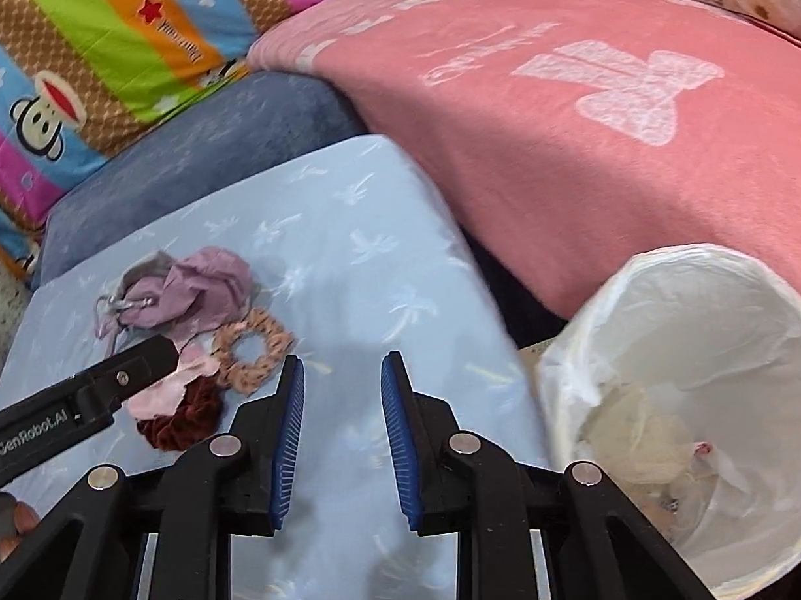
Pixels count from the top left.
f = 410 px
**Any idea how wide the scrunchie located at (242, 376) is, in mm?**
around 70 mm

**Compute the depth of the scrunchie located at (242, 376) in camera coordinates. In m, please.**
around 0.293 m

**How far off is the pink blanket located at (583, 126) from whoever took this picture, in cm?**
around 30.9 cm

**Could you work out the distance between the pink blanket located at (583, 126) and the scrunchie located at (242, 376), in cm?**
around 36.8 cm

